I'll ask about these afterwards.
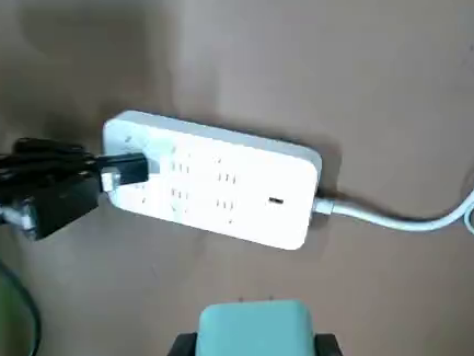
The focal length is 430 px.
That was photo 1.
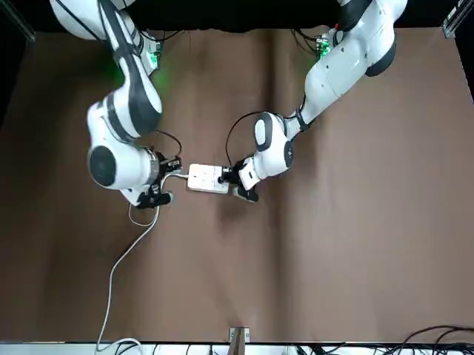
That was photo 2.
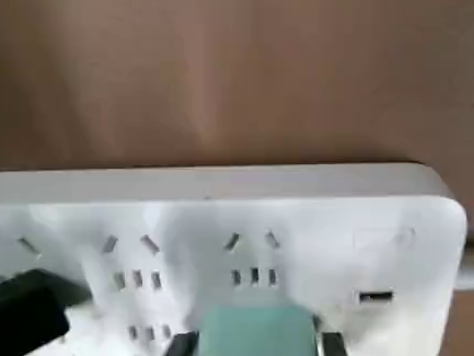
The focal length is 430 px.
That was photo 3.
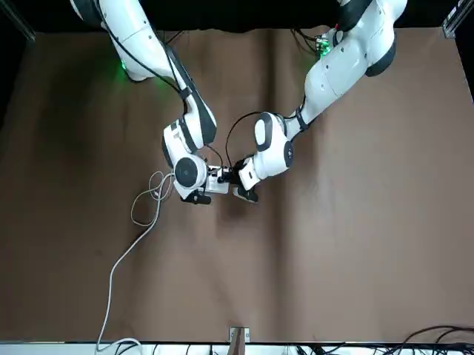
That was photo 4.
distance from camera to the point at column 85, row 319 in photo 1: 0.526 metres.
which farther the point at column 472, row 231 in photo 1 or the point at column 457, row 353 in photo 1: The point at column 457, row 353 in photo 1.
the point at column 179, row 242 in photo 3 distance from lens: 0.142 metres.
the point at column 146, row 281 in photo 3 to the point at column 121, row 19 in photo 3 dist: 0.086 metres.
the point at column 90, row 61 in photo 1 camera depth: 0.374 metres.
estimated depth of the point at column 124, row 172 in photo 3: 0.156 metres.
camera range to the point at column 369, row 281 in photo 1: 0.388 metres.
